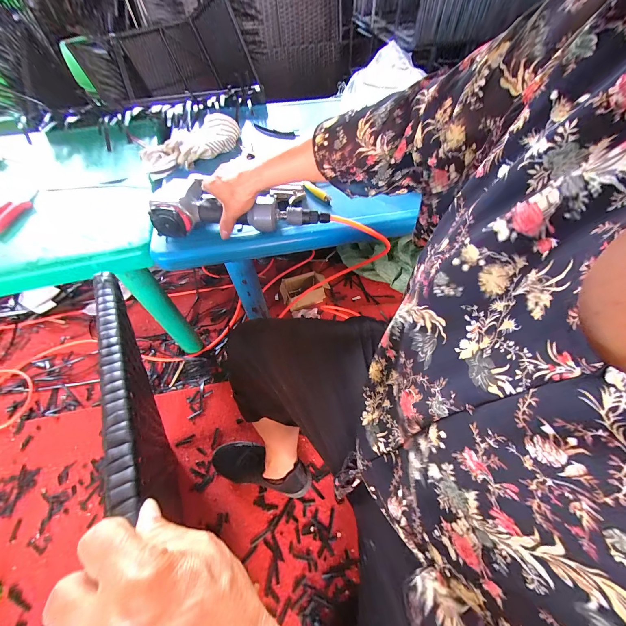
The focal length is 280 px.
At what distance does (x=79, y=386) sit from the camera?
86.7 cm

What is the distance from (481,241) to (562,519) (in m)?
0.154

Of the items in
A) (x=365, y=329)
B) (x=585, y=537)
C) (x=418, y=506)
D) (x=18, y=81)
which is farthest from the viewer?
(x=18, y=81)

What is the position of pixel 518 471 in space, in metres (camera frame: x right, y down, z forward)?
(0.110, 0.085, 0.147)

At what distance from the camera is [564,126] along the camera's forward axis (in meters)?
0.151

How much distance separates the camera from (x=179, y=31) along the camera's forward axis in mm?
1811

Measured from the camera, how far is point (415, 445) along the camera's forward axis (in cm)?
22.4

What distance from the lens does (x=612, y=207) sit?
138 millimetres

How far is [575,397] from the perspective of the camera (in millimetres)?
134

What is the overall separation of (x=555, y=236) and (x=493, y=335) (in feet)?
0.218

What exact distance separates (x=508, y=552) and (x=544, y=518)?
0.036 meters

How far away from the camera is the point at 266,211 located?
1.484ft

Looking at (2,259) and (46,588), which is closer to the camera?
(2,259)

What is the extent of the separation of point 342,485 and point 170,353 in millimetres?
767

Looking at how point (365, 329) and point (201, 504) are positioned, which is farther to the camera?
point (201, 504)

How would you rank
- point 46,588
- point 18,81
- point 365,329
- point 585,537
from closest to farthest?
point 585,537 < point 365,329 < point 46,588 < point 18,81

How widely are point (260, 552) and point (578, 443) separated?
72.9cm

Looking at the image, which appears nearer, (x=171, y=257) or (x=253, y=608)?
(x=253, y=608)

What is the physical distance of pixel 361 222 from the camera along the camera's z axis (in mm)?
494

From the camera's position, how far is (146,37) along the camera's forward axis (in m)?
1.576

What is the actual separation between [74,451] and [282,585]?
637mm

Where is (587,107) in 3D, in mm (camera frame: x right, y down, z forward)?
(143, -108, 144)

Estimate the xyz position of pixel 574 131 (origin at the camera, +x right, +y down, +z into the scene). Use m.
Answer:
(0.141, -0.098, 0.148)
